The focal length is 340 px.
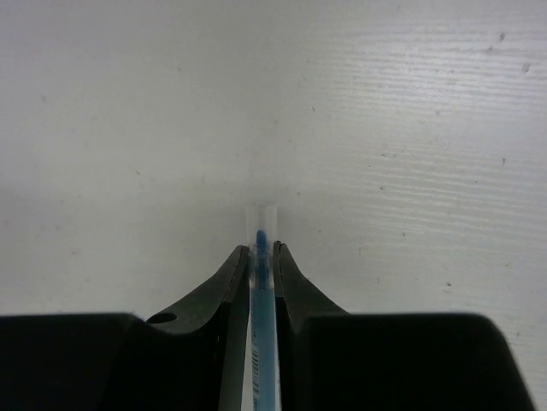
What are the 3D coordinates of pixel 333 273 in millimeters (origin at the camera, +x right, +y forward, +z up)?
(34, 194, -38)

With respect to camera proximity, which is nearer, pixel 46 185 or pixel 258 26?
pixel 258 26

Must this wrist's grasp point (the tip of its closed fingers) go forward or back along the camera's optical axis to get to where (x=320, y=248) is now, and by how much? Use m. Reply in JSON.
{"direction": "forward", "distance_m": 0.044}

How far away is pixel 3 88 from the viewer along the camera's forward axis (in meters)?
0.22

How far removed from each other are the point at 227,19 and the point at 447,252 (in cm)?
17.2

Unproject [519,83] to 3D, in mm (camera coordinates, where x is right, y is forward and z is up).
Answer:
(116, 159, 59)

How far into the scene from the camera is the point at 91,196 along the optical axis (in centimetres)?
21.7

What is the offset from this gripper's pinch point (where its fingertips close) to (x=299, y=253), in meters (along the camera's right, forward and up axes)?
(0.019, 0.047, -0.007)

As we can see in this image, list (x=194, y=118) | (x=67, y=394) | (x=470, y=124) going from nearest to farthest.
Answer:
1. (x=67, y=394)
2. (x=470, y=124)
3. (x=194, y=118)

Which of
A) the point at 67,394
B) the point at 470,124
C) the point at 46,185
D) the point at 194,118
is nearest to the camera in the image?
the point at 67,394

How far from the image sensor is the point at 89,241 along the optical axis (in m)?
0.22

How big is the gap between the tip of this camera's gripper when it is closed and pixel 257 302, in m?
0.03

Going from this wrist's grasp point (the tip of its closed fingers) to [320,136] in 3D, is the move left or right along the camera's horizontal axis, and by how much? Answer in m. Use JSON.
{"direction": "right", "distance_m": 0.030}

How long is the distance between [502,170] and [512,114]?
0.090ft

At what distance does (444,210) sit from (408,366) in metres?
0.17

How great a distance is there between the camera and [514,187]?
167 millimetres

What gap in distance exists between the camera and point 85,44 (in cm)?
20.0

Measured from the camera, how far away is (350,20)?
0.17 meters

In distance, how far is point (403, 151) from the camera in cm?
17.5

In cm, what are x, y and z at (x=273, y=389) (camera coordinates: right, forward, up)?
(-0.1, 16.4, -8.8)

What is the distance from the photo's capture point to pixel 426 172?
175 millimetres

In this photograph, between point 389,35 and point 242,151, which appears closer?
point 389,35

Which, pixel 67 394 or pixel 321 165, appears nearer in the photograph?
pixel 67 394

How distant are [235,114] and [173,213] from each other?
0.07 meters

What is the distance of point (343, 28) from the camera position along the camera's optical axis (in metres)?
0.17

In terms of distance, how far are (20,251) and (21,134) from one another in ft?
0.27

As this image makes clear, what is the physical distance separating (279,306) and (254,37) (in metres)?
0.15
